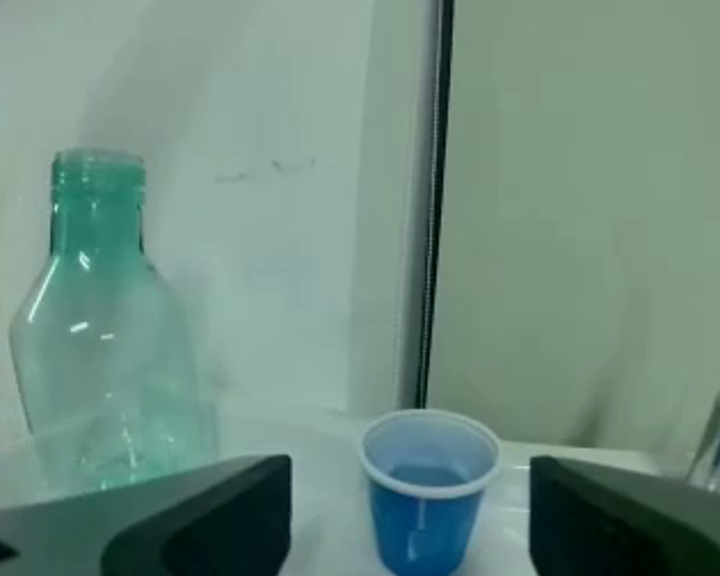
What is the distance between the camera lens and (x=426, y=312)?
1.189ft

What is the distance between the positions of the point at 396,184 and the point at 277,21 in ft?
0.615

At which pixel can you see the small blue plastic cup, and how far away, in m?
[428, 492], 0.128 m

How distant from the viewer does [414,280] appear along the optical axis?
351 mm

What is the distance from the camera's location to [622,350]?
29.0 cm

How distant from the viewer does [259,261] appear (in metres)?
0.288

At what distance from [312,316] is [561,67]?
35.7 cm

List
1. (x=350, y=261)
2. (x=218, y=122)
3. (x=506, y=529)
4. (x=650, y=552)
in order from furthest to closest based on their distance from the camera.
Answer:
(x=218, y=122) → (x=350, y=261) → (x=506, y=529) → (x=650, y=552)

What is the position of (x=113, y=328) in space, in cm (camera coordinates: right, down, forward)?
(-14.6, 2.3, 18.3)

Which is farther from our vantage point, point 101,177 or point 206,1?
point 206,1

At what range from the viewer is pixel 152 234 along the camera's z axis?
1.154 feet

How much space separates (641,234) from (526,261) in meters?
0.123

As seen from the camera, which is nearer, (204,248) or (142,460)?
(142,460)

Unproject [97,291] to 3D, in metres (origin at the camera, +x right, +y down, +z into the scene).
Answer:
(-0.158, 0.002, 0.184)

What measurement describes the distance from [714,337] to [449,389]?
11.74 inches

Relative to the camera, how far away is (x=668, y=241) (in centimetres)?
26.5

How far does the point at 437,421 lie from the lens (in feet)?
0.615

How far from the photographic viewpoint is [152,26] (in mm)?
347
